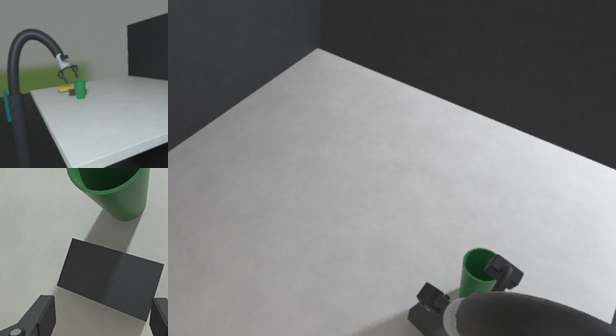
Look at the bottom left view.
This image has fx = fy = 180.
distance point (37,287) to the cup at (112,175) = 17.4 cm
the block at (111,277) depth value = 18.2 cm
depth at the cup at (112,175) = 20.4 cm
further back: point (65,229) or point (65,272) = Point (65,229)
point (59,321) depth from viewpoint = 23.2 cm
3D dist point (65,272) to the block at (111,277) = 5.4 cm
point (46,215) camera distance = 26.8 cm
